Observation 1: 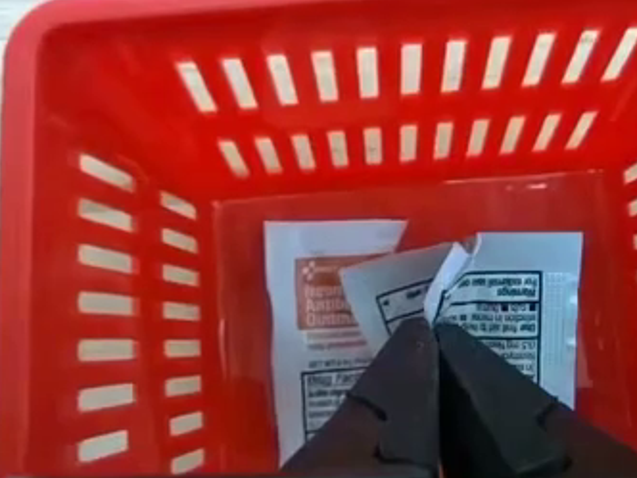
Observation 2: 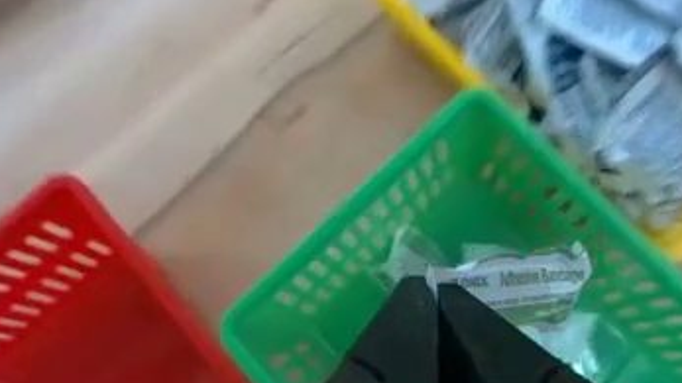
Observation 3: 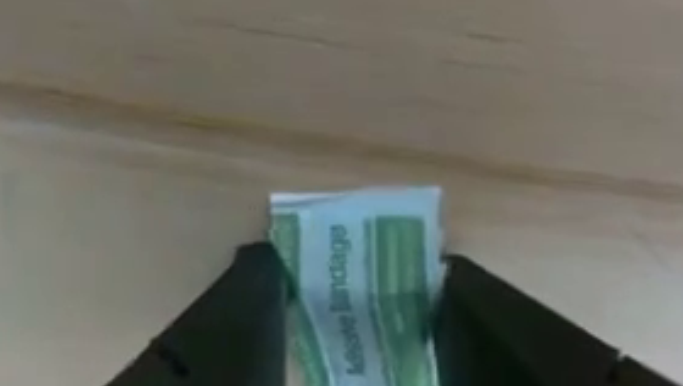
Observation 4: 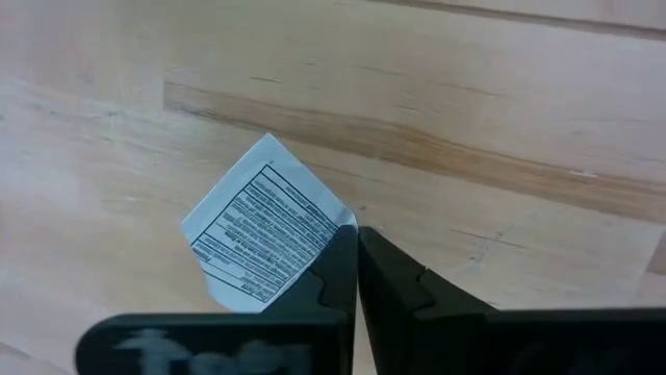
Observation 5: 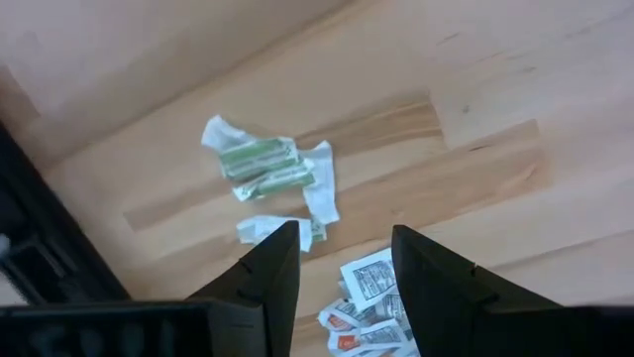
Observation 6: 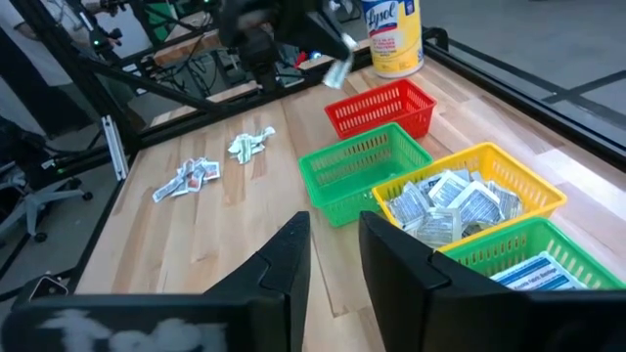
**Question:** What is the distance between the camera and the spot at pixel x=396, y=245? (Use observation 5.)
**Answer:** 0.102 m.

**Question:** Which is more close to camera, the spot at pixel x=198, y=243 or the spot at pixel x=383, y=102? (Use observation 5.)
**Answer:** The spot at pixel x=383, y=102.

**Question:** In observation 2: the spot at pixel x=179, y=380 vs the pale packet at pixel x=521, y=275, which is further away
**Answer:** The spot at pixel x=179, y=380.

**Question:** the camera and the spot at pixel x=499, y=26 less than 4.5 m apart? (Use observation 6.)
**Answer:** Yep.

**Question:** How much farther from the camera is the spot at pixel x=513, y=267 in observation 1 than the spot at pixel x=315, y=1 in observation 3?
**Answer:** 0.038 m.

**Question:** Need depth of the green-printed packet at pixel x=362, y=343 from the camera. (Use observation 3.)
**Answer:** 0.098 m.

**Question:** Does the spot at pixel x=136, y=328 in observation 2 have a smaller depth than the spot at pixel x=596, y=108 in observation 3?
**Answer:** Nope.

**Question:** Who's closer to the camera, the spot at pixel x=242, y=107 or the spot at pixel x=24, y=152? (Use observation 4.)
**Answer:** The spot at pixel x=242, y=107.

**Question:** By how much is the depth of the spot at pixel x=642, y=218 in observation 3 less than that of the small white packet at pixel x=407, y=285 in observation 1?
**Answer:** 0.030 m.

